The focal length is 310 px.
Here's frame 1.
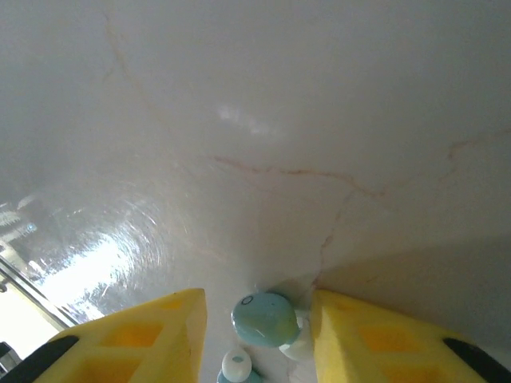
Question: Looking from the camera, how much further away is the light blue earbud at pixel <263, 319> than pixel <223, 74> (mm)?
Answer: 21 millimetres

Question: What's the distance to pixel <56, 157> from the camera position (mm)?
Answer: 131 millimetres

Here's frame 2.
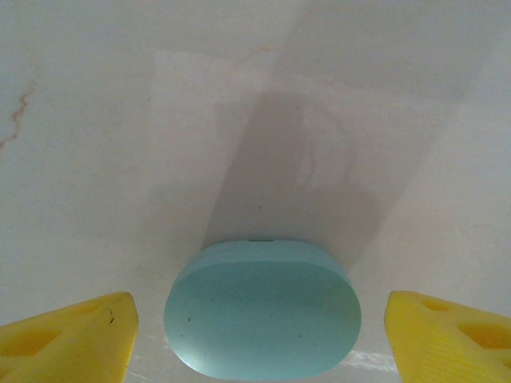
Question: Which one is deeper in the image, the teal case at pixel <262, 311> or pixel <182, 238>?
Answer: pixel <182, 238>

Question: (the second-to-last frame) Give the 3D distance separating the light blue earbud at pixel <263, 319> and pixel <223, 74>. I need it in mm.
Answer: 67 millimetres

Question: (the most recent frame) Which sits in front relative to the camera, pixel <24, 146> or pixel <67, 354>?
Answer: pixel <67, 354>

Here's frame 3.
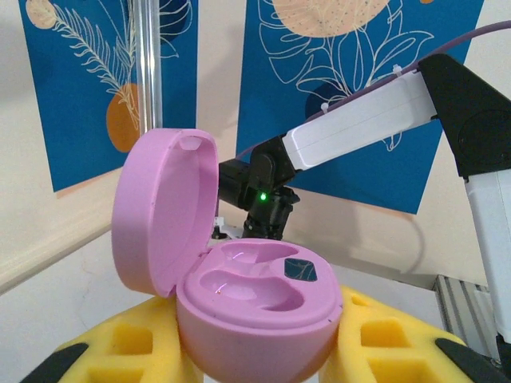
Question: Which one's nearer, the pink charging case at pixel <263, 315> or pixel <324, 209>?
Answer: the pink charging case at pixel <263, 315>

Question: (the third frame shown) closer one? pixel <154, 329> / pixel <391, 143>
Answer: pixel <154, 329>

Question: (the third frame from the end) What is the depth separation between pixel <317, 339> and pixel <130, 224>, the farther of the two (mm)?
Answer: 41 millimetres

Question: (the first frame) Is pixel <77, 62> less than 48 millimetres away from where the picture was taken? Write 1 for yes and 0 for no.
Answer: 0

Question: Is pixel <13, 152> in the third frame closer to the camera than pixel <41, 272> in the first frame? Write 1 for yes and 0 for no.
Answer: 0

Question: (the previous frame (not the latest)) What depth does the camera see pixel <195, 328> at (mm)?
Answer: 92 millimetres

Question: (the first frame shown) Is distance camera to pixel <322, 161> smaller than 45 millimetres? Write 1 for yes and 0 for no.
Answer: 0

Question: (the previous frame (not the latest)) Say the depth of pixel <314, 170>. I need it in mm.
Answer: 107 millimetres

